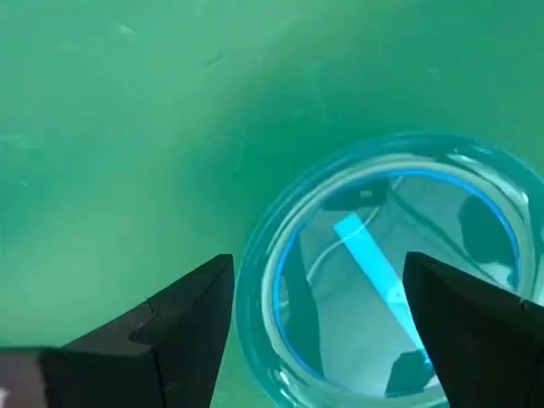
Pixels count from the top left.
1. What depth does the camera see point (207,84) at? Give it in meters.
0.155 meters.
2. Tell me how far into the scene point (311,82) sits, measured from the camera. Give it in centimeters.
15.6 centimeters.
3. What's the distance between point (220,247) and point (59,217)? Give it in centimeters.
7.3 centimeters.
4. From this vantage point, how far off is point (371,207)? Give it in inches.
6.8 inches.
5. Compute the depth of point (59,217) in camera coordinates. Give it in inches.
6.6 inches.
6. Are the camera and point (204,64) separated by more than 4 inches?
Yep.
